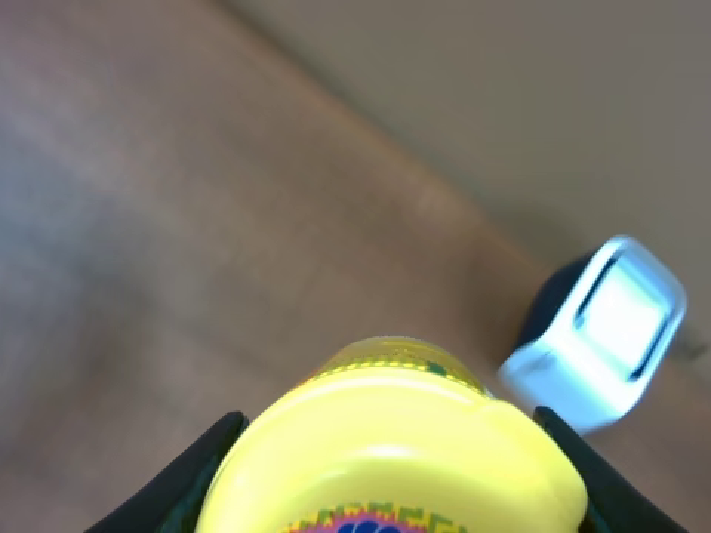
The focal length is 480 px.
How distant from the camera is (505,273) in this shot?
1.415 ft

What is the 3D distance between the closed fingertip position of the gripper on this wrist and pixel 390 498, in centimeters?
3.7

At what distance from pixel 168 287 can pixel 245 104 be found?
168 mm

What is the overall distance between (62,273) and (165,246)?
5.7 centimetres

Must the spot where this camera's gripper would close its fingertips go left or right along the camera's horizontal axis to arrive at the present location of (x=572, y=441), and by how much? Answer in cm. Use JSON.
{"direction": "right", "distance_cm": 2.9}

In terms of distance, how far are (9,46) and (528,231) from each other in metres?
0.420

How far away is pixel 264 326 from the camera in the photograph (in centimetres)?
31.6

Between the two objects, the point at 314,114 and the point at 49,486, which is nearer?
the point at 49,486

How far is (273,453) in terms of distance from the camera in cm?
6.6

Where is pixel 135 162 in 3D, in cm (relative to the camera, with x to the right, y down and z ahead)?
(-14.5, -6.9, 32.9)

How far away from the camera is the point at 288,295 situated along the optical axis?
33.3 cm

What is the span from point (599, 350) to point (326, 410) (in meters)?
0.330

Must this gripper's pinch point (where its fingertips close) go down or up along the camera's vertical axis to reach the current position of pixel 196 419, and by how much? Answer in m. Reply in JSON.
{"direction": "down", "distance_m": 0.052}

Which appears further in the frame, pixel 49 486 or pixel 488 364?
pixel 488 364

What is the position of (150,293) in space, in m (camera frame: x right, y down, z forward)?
(-0.122, 0.016, 0.296)

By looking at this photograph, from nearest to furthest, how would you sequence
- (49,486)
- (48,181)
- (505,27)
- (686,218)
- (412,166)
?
1. (49,486)
2. (48,181)
3. (505,27)
4. (686,218)
5. (412,166)

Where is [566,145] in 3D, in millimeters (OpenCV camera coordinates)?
(168, -96, 369)

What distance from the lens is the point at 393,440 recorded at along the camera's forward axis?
6.2 cm

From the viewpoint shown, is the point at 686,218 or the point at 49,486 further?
the point at 686,218

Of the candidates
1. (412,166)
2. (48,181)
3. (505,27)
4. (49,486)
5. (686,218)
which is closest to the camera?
(49,486)

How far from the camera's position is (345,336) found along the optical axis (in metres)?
0.336

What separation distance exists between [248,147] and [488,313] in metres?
0.235

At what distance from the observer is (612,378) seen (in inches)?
13.24

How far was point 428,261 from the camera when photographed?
15.68 inches

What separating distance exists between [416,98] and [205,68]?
0.561 feet

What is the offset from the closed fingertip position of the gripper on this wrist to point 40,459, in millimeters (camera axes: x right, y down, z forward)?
(-157, 59, 145)

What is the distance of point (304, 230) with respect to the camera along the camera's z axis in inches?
14.20
